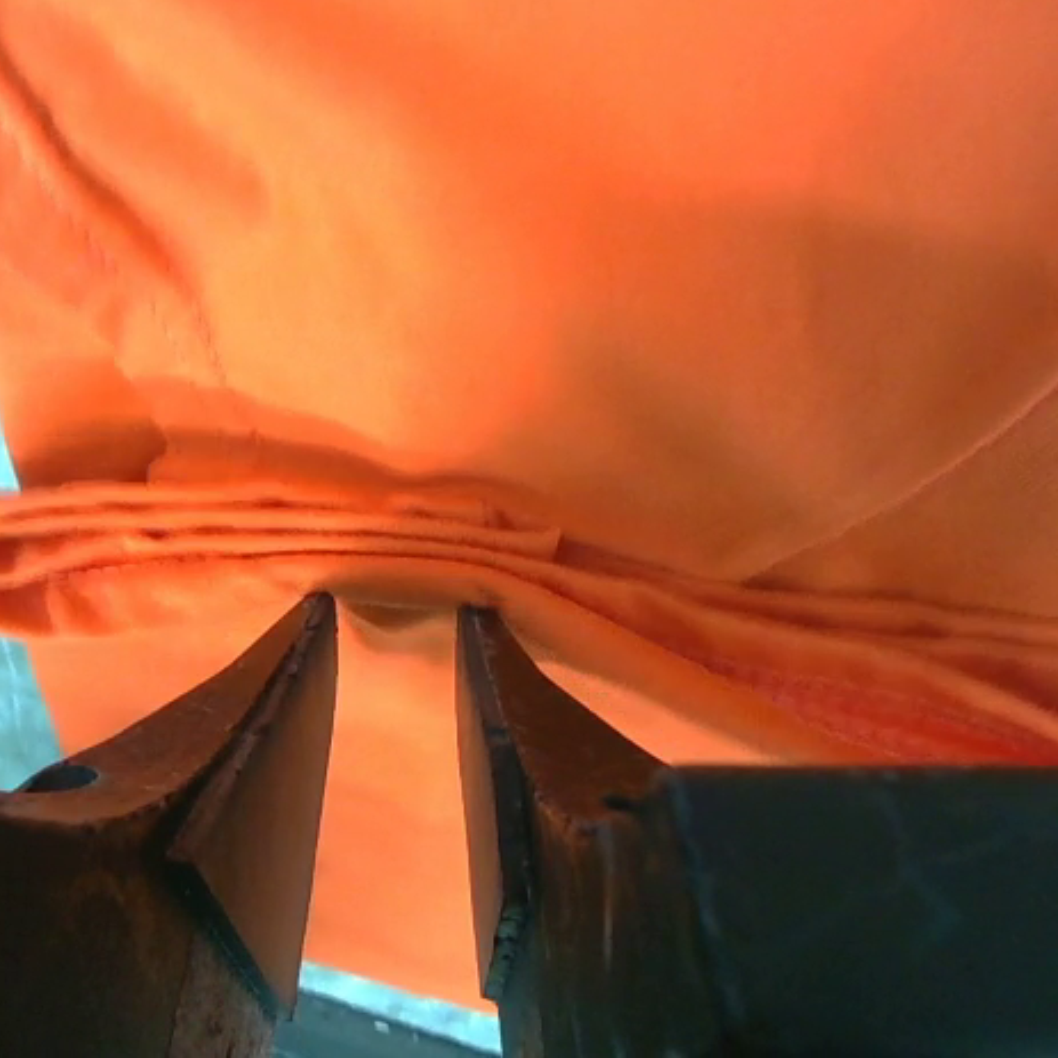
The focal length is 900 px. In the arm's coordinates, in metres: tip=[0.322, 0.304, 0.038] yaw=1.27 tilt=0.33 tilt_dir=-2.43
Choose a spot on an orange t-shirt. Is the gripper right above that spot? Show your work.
Orange t-shirt: at (247, 533)
Going straight down, the gripper lands at: (400, 600)
Gap right in the picture ≈ -0.028 m
Gap up in the picture ≈ 0.006 m
Picture right, in the arm's axes = (cos(yaw), sin(yaw)) = (cos(1.27), sin(1.27)) = (0.296, 0.955)
Picture up, in the arm's axes = (-sin(yaw), cos(yaw)) = (-0.955, 0.296)
Move = gap right × picture right + gap up × picture up = -0.028 × (0.296, 0.955) + 0.006 × (-0.955, 0.296) = (-0.014, -0.025) m
Target = tip + move = (0.322, 0.304) + (-0.014, -0.025) = (0.308, 0.279) m
Distance to move = √((-0.014)² + (-0.025)²) = 0.029 m
Lined up (within 0.02 m)? 0.029 ≥ 0.02, so no
